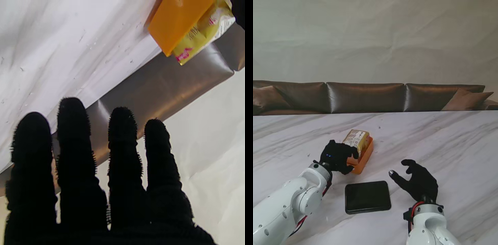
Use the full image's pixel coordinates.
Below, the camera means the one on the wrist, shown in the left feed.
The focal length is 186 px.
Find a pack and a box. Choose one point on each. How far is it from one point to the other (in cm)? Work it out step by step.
Pack: pixel (198, 37), depth ≈ 27.5 cm
Box: pixel (178, 20), depth ≈ 27.1 cm
Gap in the image plane ≈ 3.8 cm
Depth gap = 27.5 - 27.1 = 0.4 cm
Straight-line distance = √(gap in the image plane² + depth gap²) = √(3.8² + 0.4²) = 3.8 cm
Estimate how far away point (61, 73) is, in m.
0.285
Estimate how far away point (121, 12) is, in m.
0.243
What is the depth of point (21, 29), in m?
0.167
